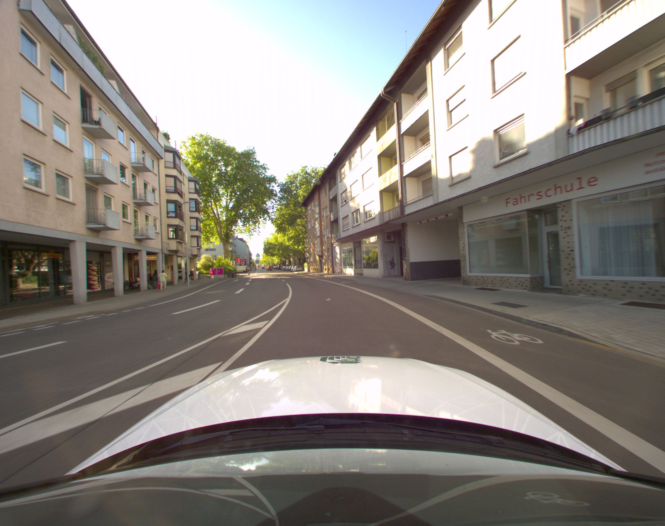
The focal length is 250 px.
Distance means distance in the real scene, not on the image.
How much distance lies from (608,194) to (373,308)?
25.4 feet

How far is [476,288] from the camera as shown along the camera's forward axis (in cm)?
1001

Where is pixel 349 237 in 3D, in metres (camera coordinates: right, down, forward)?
(1.26, -2.42, 25.96)

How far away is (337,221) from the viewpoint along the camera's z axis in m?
32.7

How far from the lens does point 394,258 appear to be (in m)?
19.8

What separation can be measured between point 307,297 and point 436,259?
10.2 meters

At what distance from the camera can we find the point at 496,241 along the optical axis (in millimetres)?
12230

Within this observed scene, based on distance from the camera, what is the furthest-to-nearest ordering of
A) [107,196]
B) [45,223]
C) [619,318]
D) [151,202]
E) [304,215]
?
1. [304,215]
2. [151,202]
3. [107,196]
4. [45,223]
5. [619,318]

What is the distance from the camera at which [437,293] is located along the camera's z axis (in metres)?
9.87

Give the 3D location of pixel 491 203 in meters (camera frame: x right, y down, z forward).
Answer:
(6.37, -2.37, 10.29)

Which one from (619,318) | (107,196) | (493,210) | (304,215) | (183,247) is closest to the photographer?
(619,318)

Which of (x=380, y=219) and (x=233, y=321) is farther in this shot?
(x=380, y=219)

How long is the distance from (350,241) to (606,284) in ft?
66.4

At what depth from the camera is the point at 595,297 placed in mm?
6968

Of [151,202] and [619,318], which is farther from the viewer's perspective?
[151,202]

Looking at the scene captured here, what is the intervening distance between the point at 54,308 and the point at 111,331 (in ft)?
29.3

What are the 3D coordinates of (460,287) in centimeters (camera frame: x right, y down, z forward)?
(530, 111, 1067)

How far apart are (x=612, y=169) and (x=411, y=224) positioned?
32.3 ft

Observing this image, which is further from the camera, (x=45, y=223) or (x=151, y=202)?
(x=151, y=202)

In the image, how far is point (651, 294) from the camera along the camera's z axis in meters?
6.26

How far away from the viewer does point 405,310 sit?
291 inches

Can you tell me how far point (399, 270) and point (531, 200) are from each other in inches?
456

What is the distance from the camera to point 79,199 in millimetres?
13558
